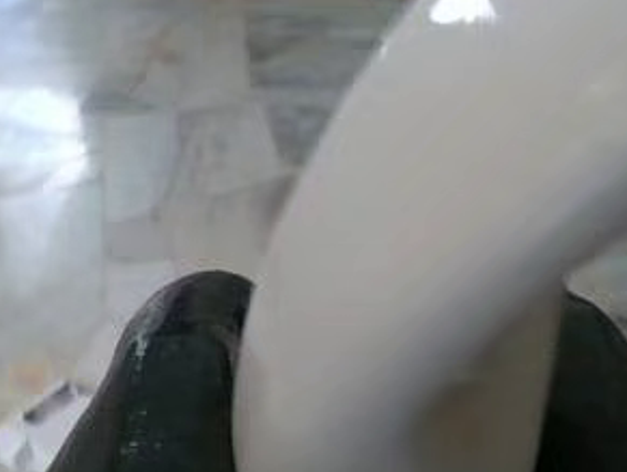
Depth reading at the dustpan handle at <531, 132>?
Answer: 2.9 inches
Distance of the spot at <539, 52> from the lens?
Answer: 2.9 inches
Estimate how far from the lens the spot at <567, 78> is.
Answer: 2.9 inches
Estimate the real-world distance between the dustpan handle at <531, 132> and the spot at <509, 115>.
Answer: 0.1 inches
